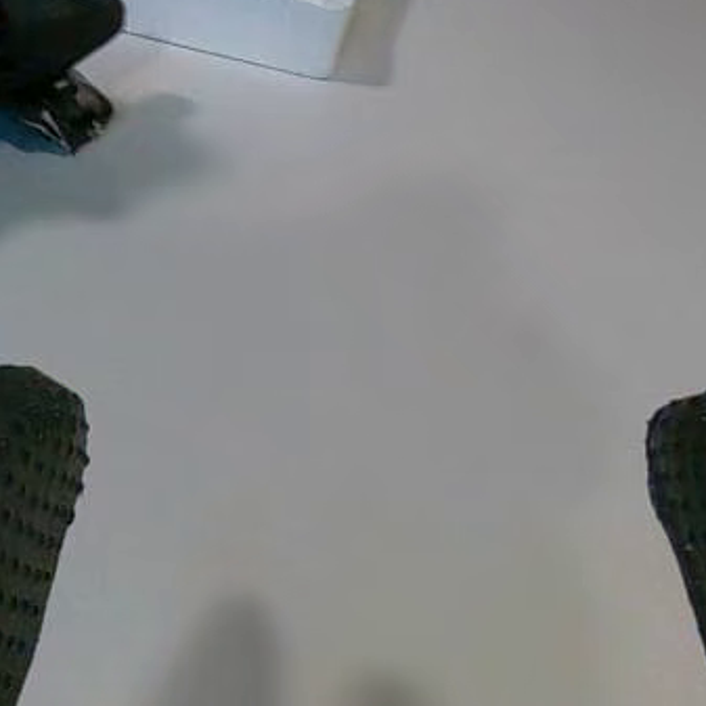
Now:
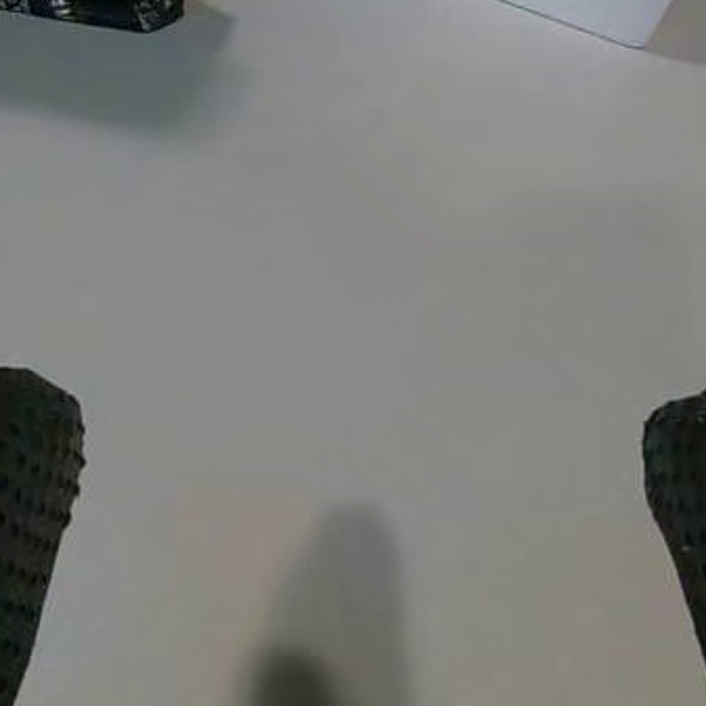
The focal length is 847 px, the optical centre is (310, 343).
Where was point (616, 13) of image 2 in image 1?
[297, 51]
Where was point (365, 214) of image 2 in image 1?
[72, 280]
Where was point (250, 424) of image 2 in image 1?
out of view
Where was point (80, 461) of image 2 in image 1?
on the gripper
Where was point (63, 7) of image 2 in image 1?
out of view
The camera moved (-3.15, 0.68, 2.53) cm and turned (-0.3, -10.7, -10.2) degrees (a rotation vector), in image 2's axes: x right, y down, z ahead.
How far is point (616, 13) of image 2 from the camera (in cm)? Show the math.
Match in image 1: (297, 51)
Lens distortion: small
With the camera's turn undone = (297, 51) rotated by (0.3, 10.7, 10.2) degrees = (510, 57)
Disparity in x = 510 - 616 = -106 px
Pixels from centre = 510 - 310 = 200 px
Depth = (focal length × move right - pixels from centre × move ahead) / disparity = (847 × (-3.15) - 200 × 2.53) / (-106) = (-2668.05 - 506) / (-106) = -3174.05 / (-106) = 29.9 cm
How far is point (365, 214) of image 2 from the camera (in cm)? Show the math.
Match in image 1: (72, 280)
Lens distortion: small
With the camera's turn undone = (72, 280) rotated by (0.3, 10.7, 10.2) degrees = (250, 252)
Disparity in x = 250 - 365 = -115 px
Pixels from centre = 250 - 310 = -60 px
Depth = (focal length × move right - pixels from centre × move ahead) / disparity = (847 × (-3.15) - (-60) × 2.53) / (-115) = (-2668.05 - (-151.8)) / (-115) = -2516.25 / (-115) = 21.9 cm
